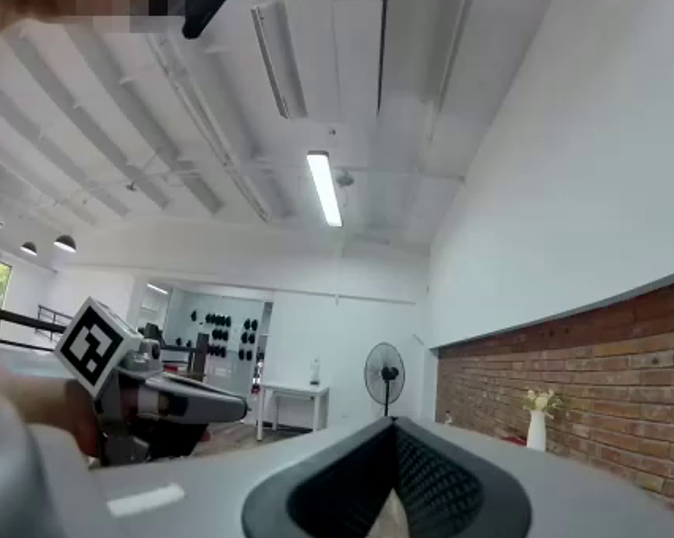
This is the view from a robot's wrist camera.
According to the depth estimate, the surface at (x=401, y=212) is 3.33 m from the camera.
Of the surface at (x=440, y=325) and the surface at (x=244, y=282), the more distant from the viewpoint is the surface at (x=244, y=282).
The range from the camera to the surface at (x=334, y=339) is 3.59 m.
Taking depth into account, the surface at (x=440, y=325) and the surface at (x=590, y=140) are 2.45 m apart.
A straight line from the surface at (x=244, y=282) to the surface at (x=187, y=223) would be 2.18 m long.
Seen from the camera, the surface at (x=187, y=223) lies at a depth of 5.07 m.
